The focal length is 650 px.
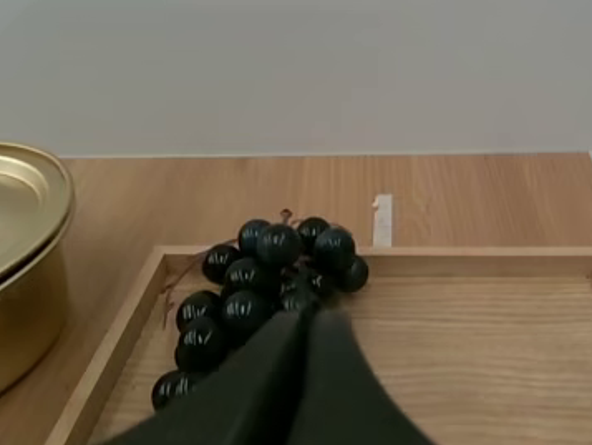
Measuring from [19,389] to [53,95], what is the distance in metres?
0.250

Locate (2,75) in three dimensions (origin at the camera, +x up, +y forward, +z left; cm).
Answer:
(11.2, 50.8, 21.9)

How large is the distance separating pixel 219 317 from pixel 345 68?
0.242 metres

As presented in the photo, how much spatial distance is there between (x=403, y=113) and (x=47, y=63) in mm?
268

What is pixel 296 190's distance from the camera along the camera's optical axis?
18.52 inches

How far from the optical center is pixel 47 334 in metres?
0.353

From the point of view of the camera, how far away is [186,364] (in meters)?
0.277

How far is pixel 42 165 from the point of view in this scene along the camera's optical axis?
37.6 centimetres

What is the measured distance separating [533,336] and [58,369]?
0.788 feet

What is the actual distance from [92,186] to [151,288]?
16.5cm

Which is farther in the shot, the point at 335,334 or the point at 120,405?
the point at 120,405

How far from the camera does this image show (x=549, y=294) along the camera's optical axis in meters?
0.340

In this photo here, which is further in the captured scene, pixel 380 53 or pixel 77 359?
pixel 380 53

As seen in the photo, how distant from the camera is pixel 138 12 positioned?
46.2 centimetres

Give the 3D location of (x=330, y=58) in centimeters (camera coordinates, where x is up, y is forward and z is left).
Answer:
(11.9, 46.2, -2.6)

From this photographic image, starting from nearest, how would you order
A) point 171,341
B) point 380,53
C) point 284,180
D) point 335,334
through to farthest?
1. point 335,334
2. point 171,341
3. point 380,53
4. point 284,180

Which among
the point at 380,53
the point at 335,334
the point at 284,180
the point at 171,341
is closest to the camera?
the point at 335,334

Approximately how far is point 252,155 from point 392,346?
24.0 cm

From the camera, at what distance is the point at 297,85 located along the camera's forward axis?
477 mm

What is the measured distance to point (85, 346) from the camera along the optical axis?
0.363 m

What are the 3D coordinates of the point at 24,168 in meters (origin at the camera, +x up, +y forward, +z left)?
(0.031, 0.377, 0.149)

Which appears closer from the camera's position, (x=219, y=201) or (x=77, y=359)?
(x=77, y=359)

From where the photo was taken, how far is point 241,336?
0.280 metres
